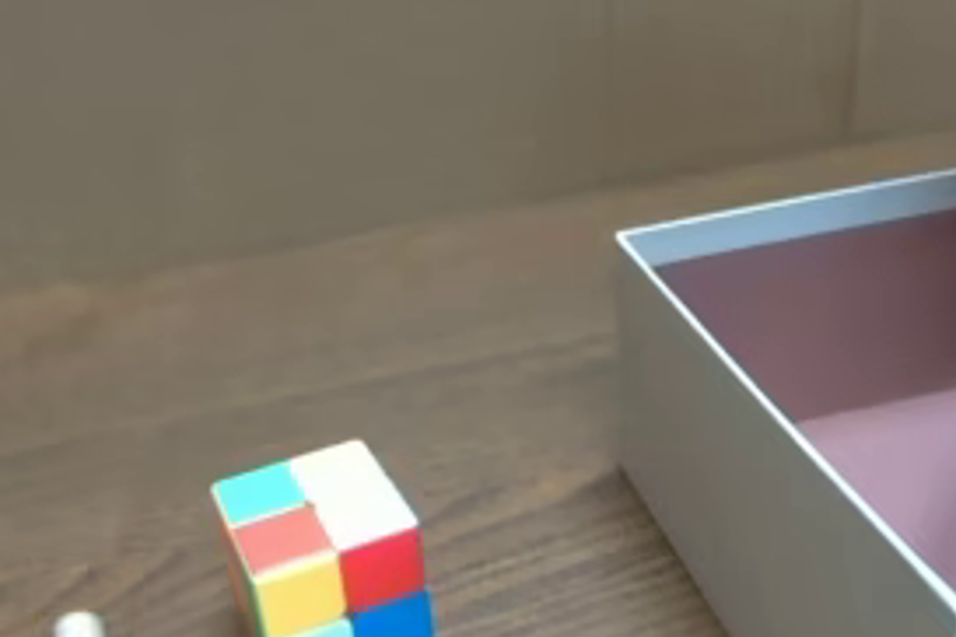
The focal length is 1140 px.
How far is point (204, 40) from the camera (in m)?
0.551
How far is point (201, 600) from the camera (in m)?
0.378
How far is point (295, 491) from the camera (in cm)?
33.9
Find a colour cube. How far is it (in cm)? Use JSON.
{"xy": [320, 523], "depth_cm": 32.4}
